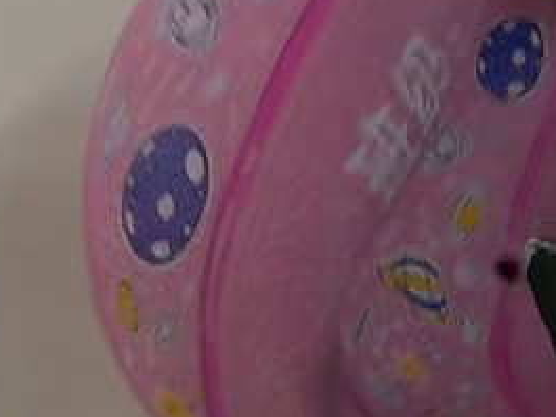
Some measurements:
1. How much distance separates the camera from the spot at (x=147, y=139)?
135 mm
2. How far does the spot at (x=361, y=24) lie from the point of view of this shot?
132 mm
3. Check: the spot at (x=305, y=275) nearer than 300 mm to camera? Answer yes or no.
yes
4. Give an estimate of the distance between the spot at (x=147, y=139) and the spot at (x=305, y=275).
35 mm
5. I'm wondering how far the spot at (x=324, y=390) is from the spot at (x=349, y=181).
32 mm
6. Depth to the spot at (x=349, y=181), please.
128 mm
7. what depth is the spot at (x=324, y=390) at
129 mm
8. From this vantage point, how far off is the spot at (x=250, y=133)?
127 mm
